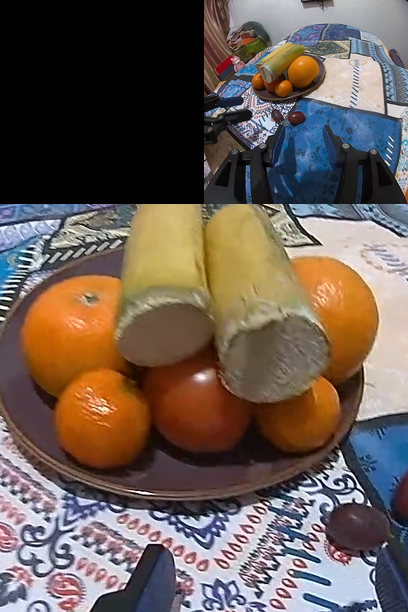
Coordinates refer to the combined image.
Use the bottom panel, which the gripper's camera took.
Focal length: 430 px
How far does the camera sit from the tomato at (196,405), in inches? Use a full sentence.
The tomato at (196,405) appears at a camera distance of 6.4in.
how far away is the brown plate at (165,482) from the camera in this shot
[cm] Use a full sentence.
The distance between the lens and the brown plate at (165,482) is 16.3cm.
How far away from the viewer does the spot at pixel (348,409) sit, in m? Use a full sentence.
Relative to the camera, the spot at pixel (348,409) sits at a depth of 0.195m.
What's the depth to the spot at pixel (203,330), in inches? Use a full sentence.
In this image, the depth of the spot at pixel (203,330) is roughly 5.9in.
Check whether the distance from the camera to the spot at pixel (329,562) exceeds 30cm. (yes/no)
No
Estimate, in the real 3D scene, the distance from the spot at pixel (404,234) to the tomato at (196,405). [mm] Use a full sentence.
The vector from the spot at pixel (404,234) to the tomato at (196,405) has a length of 345mm.
